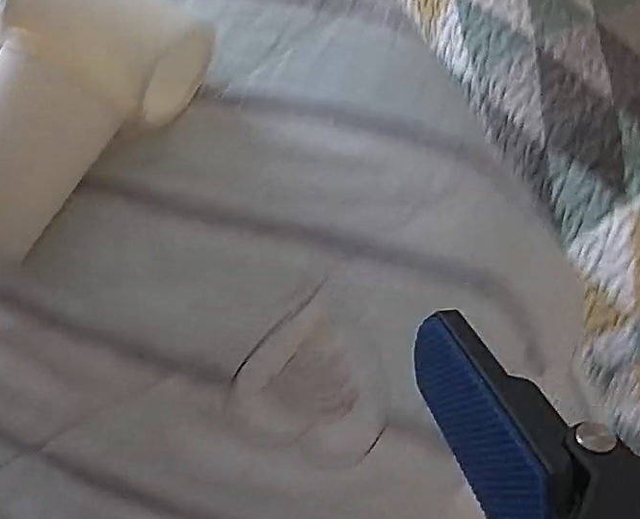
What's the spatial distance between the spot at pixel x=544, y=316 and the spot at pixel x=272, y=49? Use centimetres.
Approx. 19.0 cm

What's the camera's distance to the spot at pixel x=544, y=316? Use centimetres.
Approx. 27.8 cm

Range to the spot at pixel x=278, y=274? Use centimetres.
Approx. 25.3 cm

